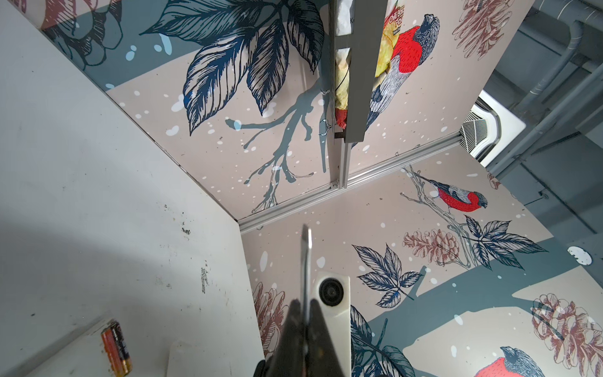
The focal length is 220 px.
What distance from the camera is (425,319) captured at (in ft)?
2.065

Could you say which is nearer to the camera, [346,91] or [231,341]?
[346,91]

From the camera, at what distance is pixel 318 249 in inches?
30.23

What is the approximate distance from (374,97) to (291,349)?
0.628m

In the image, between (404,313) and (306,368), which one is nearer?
(306,368)

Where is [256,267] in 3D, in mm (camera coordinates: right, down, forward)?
(-159, 261, 775)

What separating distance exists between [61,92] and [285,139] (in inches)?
16.58

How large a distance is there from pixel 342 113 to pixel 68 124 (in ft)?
1.162

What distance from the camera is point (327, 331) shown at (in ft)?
0.247

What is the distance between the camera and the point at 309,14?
0.380m

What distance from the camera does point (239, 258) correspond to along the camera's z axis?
0.655m

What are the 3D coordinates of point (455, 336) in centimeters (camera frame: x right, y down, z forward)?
(42.7, 38.4, 60.3)

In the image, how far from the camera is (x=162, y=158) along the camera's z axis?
16.49 inches

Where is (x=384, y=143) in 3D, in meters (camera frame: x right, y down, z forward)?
(0.298, -0.151, 0.775)

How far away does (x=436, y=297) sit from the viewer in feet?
2.126

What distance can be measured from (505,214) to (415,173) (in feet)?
0.992

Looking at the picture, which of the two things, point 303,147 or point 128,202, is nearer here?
point 128,202

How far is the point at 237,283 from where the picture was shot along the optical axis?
57.4 cm

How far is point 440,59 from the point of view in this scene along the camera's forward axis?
1.851 feet

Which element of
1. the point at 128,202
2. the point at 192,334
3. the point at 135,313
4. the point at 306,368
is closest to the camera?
the point at 306,368

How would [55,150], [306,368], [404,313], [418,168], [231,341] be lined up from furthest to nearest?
[418,168], [404,313], [231,341], [55,150], [306,368]

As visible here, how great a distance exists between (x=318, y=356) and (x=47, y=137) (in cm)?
31.3

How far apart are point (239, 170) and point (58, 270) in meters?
0.455
